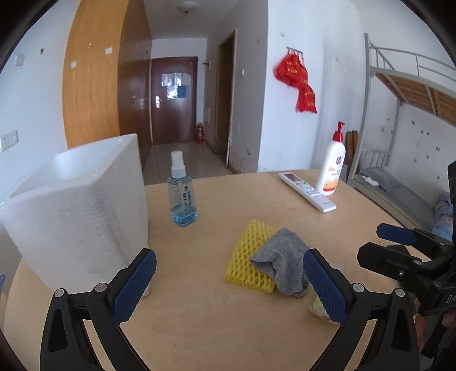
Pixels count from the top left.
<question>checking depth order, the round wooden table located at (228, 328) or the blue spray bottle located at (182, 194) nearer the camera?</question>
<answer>round wooden table</answer>
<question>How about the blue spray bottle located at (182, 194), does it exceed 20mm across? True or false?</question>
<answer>true</answer>
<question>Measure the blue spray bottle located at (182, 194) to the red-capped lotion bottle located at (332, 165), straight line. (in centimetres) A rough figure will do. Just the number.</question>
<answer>35</answer>
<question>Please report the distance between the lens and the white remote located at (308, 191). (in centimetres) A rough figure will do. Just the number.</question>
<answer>39</answer>
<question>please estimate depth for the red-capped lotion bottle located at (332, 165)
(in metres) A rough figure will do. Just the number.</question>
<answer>0.37</answer>
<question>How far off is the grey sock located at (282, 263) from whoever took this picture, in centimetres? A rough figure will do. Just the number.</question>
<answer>19</answer>
